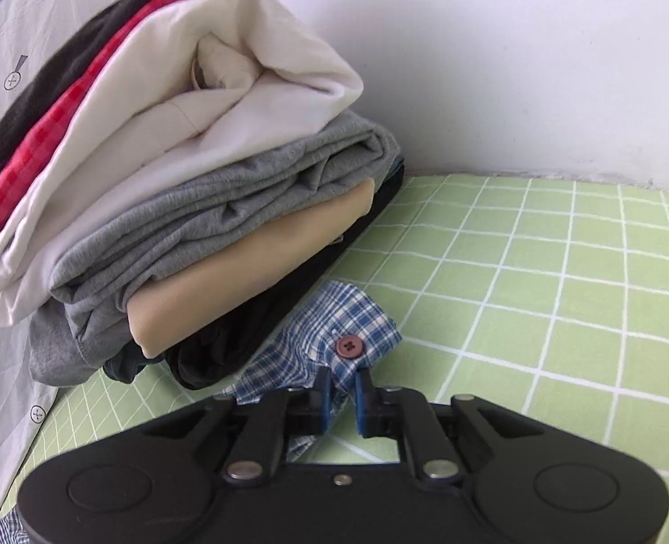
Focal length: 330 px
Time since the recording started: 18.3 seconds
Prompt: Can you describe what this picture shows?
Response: A black gripper holds part of a blue and white checked garment with a button, next to a stack of folded clothes on a green checked cloth by a pale wall.

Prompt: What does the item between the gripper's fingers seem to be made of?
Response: It seems to be made of woven fabric.

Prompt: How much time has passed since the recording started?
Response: 18.3 seconds

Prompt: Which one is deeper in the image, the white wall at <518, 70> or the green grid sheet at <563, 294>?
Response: The white wall.

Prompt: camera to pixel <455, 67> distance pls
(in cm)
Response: 25.3 cm.

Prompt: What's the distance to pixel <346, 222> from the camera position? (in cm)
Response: 23.3 cm.

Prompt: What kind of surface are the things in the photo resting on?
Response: A green cloth with white grid lines

